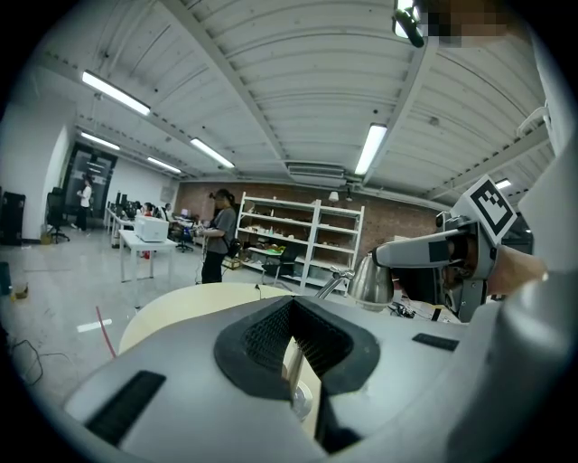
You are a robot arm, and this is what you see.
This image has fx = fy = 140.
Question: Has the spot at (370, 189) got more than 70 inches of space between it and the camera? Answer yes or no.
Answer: Yes.

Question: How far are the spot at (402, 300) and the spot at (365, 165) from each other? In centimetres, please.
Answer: 307.1 centimetres.

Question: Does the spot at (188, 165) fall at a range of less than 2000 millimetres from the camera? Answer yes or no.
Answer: No.

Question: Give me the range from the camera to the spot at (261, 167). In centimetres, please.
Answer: 364.6 centimetres.

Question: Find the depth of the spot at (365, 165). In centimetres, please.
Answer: 196.2 centimetres.

